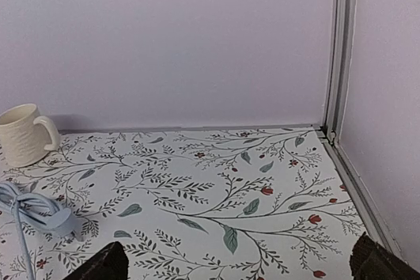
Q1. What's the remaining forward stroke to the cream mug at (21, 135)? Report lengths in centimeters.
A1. 24.6 centimeters or so.

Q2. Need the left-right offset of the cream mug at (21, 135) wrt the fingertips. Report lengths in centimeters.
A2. Roughly 35.6 centimeters left.

